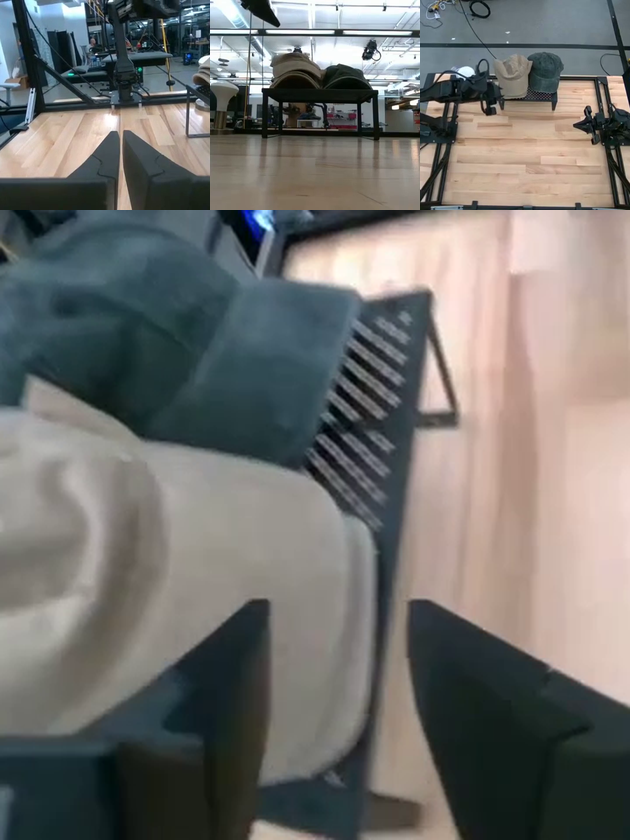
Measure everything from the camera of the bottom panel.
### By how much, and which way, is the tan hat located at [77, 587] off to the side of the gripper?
Should be 9.0 cm to the left.

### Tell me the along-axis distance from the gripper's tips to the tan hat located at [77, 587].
About 9.4 cm, forward only.

